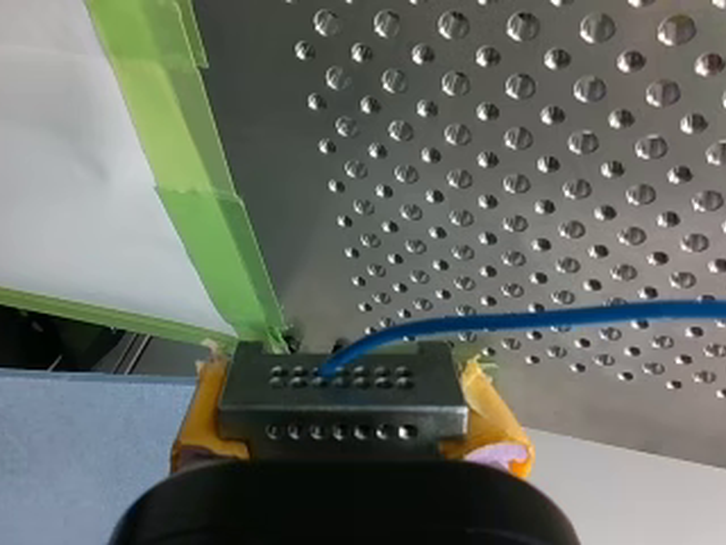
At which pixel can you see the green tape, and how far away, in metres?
(187,194), 0.309 metres

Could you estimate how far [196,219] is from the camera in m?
0.321

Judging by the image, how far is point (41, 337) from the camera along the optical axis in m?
0.895

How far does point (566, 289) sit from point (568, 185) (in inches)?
2.19

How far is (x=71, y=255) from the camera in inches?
15.53

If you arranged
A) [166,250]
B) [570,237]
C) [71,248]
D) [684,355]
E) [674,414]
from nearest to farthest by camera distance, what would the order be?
[570,237], [684,355], [674,414], [166,250], [71,248]

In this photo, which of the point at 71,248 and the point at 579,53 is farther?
the point at 71,248

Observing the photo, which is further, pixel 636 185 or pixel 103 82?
pixel 103 82

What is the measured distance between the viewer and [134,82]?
26.5 centimetres

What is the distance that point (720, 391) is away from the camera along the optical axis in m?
0.307

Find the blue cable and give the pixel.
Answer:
[581, 312]

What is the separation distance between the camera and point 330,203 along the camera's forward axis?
285mm

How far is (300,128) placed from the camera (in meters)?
0.258

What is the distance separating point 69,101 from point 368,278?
5.93 inches

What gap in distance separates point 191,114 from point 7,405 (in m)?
0.304

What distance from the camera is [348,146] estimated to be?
0.844 ft

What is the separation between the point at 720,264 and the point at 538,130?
0.283 feet

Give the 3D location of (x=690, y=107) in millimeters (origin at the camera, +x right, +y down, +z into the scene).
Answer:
(95, -48, 206)

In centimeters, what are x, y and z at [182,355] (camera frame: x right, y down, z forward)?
(-26.6, 12.2, 99.1)

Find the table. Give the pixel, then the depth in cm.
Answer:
(640, 137), 21.8 cm
